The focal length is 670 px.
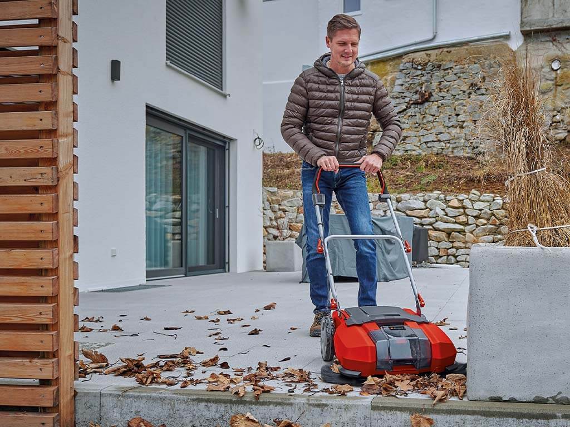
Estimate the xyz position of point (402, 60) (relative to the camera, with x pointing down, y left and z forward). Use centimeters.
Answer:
(-421, -323, 1845)

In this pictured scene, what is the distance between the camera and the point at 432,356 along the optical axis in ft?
9.59

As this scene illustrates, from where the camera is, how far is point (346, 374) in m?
2.93

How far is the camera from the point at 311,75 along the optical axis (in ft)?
13.3

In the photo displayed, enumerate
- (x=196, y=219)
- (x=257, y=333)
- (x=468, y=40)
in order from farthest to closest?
(x=468, y=40) > (x=196, y=219) > (x=257, y=333)

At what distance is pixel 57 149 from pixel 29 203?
0.25 meters

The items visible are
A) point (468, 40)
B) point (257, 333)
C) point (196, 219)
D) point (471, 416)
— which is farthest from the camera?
point (468, 40)

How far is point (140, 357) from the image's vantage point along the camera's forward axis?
3537mm

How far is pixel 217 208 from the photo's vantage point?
11883 mm

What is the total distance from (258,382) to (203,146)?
28.7ft

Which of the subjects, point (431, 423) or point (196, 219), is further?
point (196, 219)

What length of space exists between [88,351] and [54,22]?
1.71 meters

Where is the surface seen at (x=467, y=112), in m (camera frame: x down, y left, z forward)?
(-2.66, -4.81, 17.67)

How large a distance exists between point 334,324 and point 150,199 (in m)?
6.76

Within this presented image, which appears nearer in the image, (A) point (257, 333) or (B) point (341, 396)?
(B) point (341, 396)

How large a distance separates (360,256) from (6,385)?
6.70 ft

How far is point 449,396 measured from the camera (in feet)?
8.81

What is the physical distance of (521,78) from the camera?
305 centimetres

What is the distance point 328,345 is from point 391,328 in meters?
0.40

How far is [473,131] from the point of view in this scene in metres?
3.46

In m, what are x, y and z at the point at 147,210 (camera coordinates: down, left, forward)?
(-0.04, 1.94, 9.50)

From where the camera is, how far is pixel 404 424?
259 cm

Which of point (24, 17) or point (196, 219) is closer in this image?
point (24, 17)
